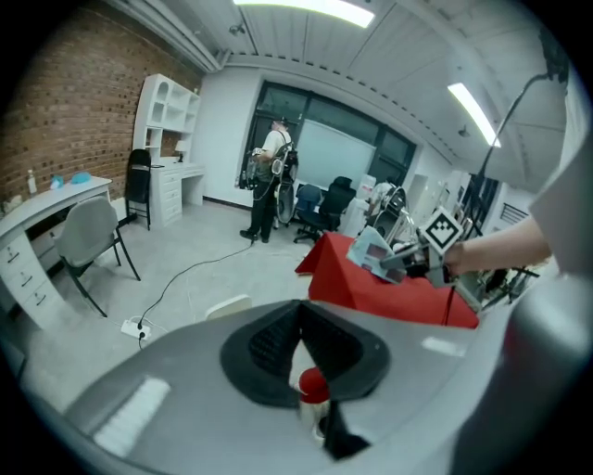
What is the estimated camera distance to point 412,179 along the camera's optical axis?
2548 millimetres

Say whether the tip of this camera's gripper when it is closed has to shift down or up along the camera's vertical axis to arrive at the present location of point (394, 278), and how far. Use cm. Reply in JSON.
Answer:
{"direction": "down", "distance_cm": 6.3}

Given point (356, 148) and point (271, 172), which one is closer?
point (271, 172)

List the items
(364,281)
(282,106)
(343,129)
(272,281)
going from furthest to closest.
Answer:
(343,129) > (282,106) > (272,281) > (364,281)

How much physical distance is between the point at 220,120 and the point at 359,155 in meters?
2.784

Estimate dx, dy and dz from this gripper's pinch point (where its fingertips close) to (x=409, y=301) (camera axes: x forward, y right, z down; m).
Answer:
(0.271, 0.381, 0.181)

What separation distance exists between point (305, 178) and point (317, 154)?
1.799 ft

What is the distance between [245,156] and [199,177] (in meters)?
0.955

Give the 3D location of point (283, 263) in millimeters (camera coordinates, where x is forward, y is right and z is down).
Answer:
(1615, -152, 347)

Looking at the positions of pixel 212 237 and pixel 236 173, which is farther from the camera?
pixel 236 173

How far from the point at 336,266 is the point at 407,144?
12.916ft

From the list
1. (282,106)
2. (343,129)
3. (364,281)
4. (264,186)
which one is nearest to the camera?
(364,281)

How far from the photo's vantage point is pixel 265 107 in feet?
6.904

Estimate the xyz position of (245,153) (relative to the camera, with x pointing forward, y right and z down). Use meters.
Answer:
(2.415, -1.010, -1.577)

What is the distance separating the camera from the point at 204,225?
1.763 metres

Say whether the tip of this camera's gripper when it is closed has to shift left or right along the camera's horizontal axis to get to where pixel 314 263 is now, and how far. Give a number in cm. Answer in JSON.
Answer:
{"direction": "right", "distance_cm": 9.6}

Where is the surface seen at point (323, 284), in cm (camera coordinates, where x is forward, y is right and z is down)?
(56.0, 11.2, 20.9)

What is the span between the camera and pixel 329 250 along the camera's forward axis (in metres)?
0.613

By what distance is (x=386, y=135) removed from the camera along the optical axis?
243.7cm

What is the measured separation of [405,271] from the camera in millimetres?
296

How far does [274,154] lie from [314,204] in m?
1.307

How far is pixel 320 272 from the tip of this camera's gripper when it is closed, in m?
0.560

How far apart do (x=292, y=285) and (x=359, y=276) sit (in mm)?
1018

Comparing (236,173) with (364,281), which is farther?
(236,173)

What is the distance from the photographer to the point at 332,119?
90.55 inches

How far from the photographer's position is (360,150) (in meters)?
2.571

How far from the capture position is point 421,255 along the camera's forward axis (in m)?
0.242
